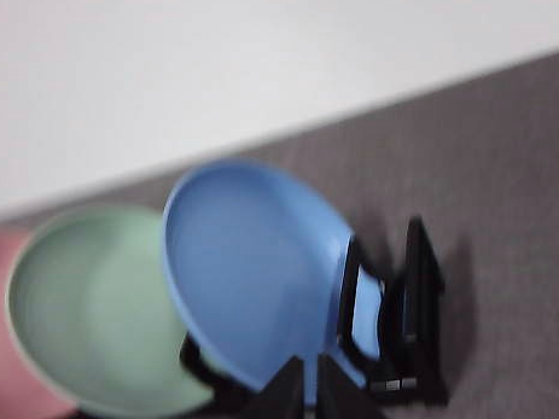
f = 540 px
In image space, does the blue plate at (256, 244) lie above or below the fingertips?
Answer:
above
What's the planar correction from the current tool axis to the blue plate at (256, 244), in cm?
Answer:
left: 4.0 centimeters, down: 8.0 centimeters
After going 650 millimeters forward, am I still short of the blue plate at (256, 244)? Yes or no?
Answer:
no
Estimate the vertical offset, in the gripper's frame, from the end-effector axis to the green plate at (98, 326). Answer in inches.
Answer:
down: 6.0 inches
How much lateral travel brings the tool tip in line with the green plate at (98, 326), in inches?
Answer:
left: 6.8 inches
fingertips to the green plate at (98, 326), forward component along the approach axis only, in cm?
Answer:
28.8 centimeters
